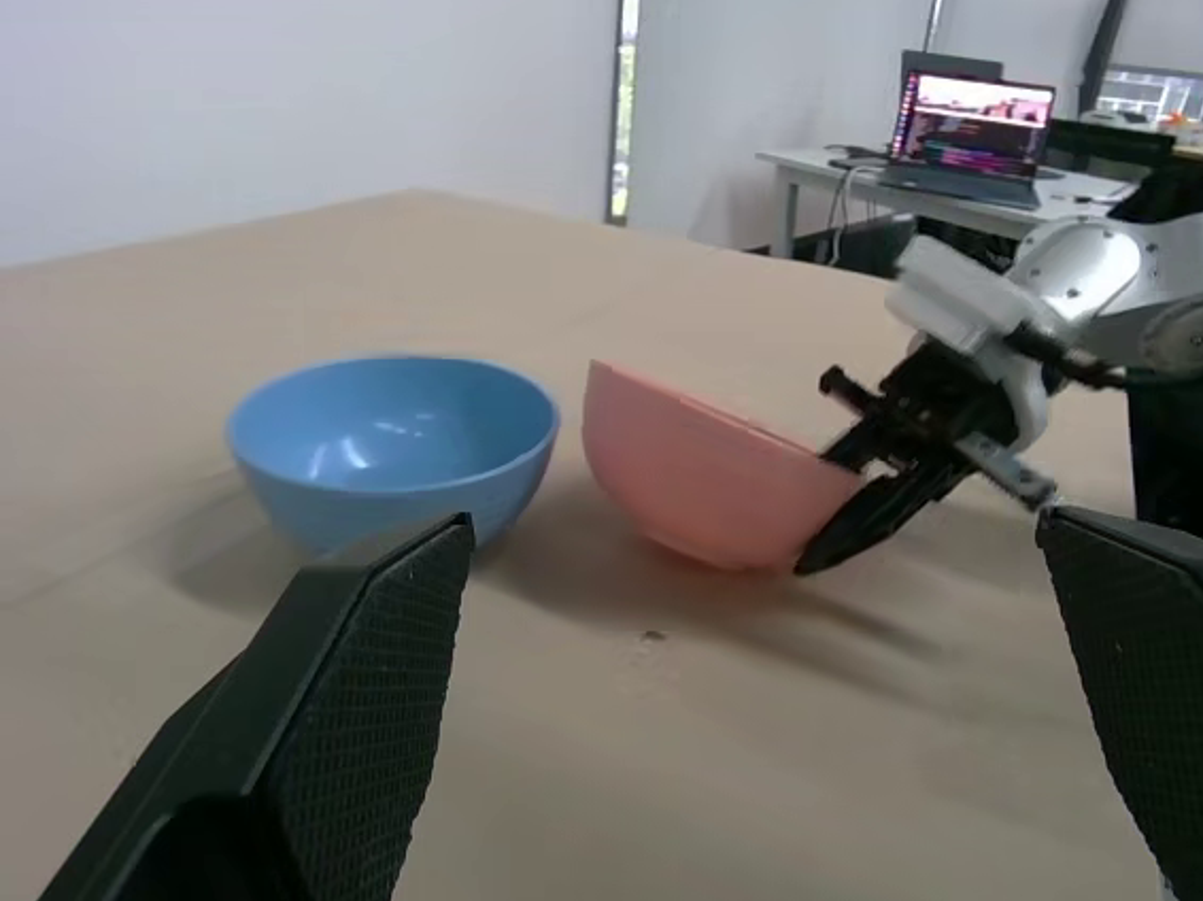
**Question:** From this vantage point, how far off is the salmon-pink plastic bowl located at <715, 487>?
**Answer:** ~311 mm

